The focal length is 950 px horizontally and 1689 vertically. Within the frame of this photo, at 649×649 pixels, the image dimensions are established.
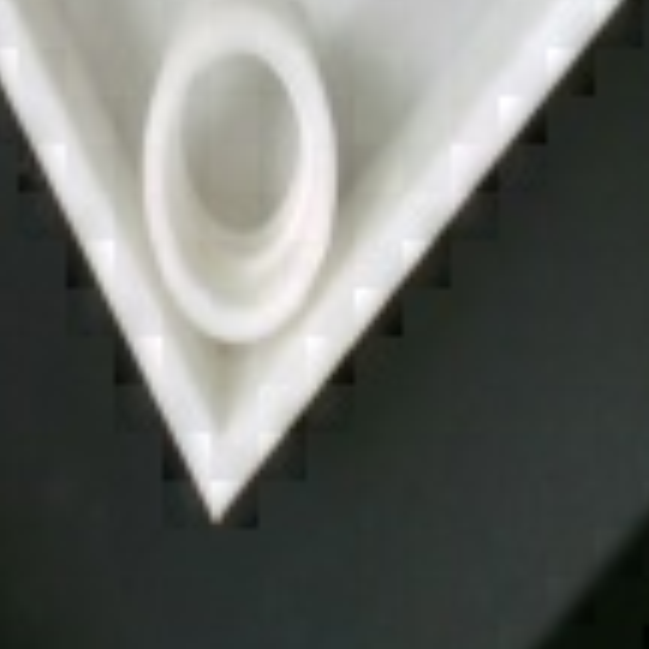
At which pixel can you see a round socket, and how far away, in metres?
[237, 159], 0.186 metres

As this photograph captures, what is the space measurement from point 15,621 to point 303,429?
0.07 meters

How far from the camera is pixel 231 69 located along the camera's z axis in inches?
7.20

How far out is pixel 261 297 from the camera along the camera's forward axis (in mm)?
166

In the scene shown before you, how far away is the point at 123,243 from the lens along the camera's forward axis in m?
0.16

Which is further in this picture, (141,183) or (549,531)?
(549,531)

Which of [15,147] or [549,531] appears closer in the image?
[15,147]

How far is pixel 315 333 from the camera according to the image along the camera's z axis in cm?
16.6

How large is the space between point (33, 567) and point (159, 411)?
0.03 meters

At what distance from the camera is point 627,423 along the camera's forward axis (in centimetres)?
20.3

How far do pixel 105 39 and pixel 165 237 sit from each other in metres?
0.03

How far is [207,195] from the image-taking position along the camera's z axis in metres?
0.19

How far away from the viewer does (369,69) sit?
0.19m

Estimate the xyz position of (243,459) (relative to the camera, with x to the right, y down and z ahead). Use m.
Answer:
(-0.014, 0.014, 0.168)

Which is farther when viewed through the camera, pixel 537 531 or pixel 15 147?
pixel 537 531

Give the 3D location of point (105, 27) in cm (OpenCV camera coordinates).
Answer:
(-4.2, -3.2, 17.9)

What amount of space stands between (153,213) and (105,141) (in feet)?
0.06

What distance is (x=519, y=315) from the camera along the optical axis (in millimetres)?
197
